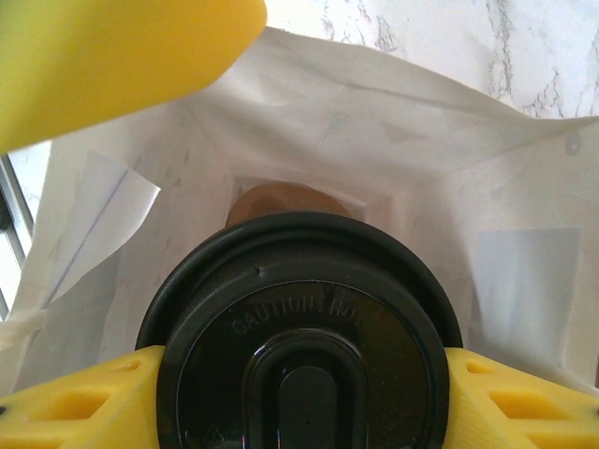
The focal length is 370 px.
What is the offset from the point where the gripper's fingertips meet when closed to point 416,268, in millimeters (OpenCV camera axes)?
(30, -25, 2)

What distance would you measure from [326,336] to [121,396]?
4.2 centimetres

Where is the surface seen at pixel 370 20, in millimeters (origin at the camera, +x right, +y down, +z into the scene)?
(68, -202, 356)

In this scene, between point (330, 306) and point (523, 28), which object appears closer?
point (330, 306)

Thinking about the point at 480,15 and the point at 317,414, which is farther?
the point at 480,15

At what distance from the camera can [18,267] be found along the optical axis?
1.078 feet

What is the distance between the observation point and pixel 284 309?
0.269 feet

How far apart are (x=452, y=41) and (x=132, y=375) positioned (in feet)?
1.313

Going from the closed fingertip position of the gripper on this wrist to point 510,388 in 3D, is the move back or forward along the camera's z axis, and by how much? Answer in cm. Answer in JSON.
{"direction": "back", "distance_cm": 2.3}

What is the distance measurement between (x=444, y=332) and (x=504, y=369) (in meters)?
0.019

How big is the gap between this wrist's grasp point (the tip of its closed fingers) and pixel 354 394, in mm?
16

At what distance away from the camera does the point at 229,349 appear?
0.267ft

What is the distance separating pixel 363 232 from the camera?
9.4 cm

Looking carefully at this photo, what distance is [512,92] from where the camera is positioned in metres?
0.361

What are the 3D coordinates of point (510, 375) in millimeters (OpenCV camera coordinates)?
(43, 31, 75)

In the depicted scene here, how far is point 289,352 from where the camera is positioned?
3.19 inches

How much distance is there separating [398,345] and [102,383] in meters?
0.062

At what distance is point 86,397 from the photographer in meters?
0.071

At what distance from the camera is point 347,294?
8.2 centimetres

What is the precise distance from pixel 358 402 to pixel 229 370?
0.097 ft

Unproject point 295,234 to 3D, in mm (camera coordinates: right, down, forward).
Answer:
(-1, 2, 94)

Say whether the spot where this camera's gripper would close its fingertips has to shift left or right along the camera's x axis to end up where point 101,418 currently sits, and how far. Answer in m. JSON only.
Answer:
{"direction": "left", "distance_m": 0.035}

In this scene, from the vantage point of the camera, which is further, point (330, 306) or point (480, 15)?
point (480, 15)

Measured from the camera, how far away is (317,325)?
8.3 centimetres

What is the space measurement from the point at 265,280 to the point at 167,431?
0.039 meters
